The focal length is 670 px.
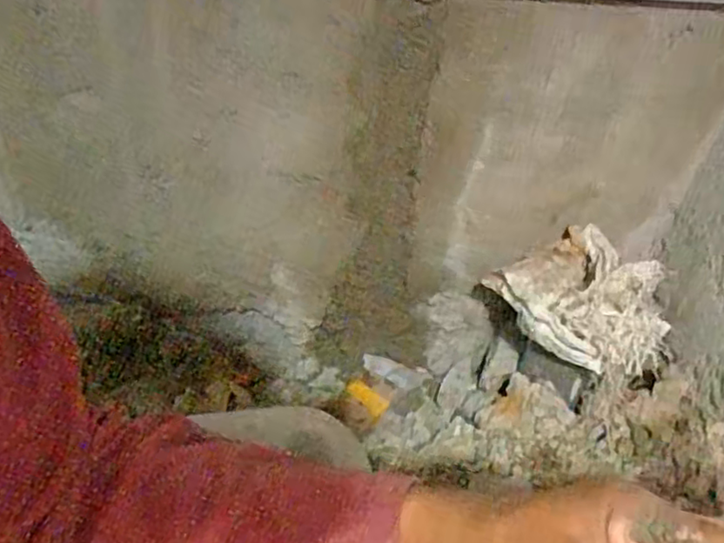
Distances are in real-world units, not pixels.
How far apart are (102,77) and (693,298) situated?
29.70 inches

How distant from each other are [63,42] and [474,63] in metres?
0.430

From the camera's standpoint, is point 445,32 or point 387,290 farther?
point 387,290

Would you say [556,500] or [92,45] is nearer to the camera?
[556,500]

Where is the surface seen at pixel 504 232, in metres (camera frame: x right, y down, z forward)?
(0.197, -0.054, 0.923)

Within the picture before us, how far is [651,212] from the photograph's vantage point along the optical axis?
2.958 feet

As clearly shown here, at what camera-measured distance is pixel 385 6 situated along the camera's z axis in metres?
0.667

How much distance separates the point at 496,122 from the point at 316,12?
26.2 cm

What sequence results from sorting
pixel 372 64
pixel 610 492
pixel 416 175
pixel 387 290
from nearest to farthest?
pixel 610 492 → pixel 372 64 → pixel 416 175 → pixel 387 290

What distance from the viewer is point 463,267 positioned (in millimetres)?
938

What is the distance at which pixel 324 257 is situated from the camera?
90.9 centimetres

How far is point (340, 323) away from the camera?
3.249 feet

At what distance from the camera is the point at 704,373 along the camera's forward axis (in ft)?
2.728

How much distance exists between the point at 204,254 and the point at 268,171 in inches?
6.16

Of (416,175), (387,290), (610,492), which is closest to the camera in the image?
(610,492)

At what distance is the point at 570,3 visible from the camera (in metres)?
0.674

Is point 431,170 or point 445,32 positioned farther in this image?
point 431,170

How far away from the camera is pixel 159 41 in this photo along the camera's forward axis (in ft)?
2.193

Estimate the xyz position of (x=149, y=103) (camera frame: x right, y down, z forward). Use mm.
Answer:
(-229, -180, 717)

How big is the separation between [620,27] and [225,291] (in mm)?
587

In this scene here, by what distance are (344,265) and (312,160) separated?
18.1 centimetres

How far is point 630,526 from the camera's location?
28.1 cm

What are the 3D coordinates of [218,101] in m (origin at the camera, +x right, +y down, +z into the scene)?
(-0.156, -0.185, 0.725)
